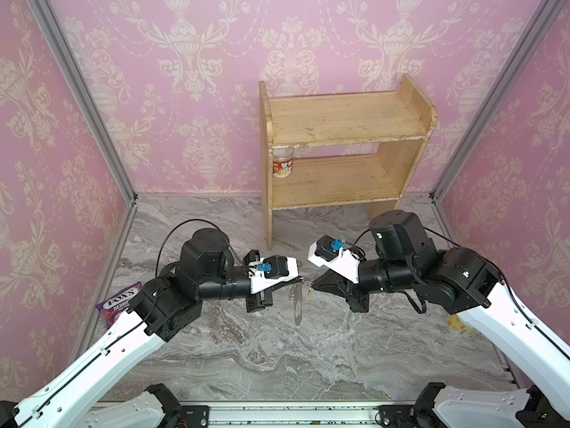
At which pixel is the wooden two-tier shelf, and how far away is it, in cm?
(376, 183), 97.1 cm
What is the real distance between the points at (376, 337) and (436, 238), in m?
0.449
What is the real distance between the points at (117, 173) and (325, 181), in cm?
74.6
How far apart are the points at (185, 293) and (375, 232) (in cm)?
30.9
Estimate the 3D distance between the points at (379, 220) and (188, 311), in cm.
32.2
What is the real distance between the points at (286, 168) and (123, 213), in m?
0.698
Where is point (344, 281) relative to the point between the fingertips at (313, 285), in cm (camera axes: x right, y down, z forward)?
4.3, -2.0, -6.9
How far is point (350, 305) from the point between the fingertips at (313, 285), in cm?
8.7
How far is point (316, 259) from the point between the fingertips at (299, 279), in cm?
9.5
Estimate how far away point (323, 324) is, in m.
0.904
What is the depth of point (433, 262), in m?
0.478
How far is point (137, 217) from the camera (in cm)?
117.5
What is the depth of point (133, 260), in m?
1.052
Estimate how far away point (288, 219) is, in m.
1.167
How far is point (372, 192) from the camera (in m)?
0.947
